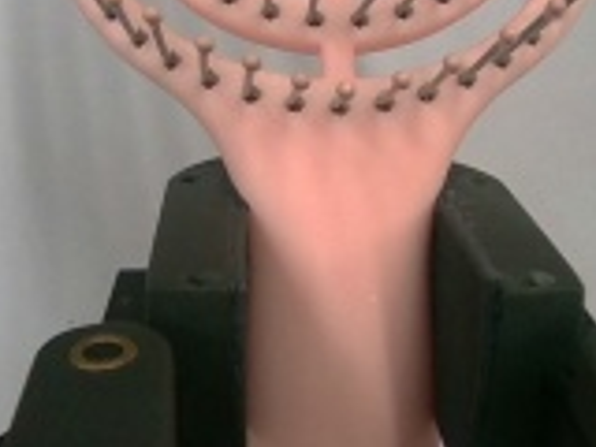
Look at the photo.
Prompt: Estimate depth: the surface at (247, 378).
Response: 9 cm

Prompt: The surface at (229, 94) is how far from the camera?
Response: 10 cm

Prompt: Camera-to-surface at (489, 281) range?
Response: 8 cm

Prompt: please estimate depth for the surface at (109, 16)
Response: 9 cm

Prompt: Tell me the distance between the camera and the surface at (184, 281).
Response: 8 cm

